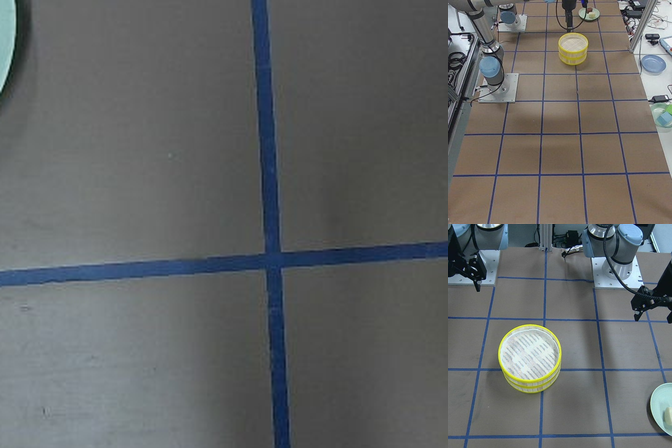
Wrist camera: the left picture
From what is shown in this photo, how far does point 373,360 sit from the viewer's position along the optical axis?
49.8cm

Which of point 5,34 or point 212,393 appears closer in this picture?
point 5,34

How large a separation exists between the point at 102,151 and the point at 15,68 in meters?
0.074

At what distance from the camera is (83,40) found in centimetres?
46.3

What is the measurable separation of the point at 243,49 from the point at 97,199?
0.433 ft

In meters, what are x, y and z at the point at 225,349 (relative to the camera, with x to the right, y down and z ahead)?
(0.001, 0.082, 0.490)

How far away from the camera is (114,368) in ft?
1.594

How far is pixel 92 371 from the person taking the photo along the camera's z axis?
0.485m

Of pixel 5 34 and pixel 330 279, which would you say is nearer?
pixel 5 34

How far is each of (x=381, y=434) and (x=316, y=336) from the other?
0.080 m

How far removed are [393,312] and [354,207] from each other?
0.074m

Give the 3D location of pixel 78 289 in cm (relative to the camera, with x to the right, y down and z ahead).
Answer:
(-9.4, 4.2, 47.9)

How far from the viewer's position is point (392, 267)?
1.616 ft

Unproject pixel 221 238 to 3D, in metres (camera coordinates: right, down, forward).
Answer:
(-0.002, 0.009, 0.482)

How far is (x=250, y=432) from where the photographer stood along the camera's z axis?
0.497 m

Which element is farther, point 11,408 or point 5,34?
point 11,408

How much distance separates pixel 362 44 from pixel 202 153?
0.120 metres

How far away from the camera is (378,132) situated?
48.2 centimetres

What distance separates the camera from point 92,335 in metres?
0.482

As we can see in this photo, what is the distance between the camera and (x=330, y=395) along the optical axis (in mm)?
499
